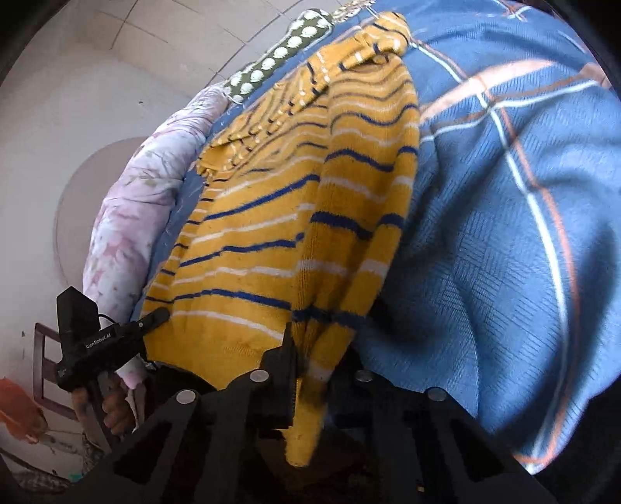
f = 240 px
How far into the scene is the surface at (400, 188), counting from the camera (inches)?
3.8 inches from the camera.
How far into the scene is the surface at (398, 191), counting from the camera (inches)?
3.8 inches from the camera.
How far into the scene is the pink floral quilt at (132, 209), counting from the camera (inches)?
20.8 inches from the camera.
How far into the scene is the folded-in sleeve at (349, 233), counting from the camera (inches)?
4.2 inches from the camera.
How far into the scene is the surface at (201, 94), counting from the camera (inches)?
37.5 inches from the camera.
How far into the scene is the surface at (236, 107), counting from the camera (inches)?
22.5 inches from the camera.
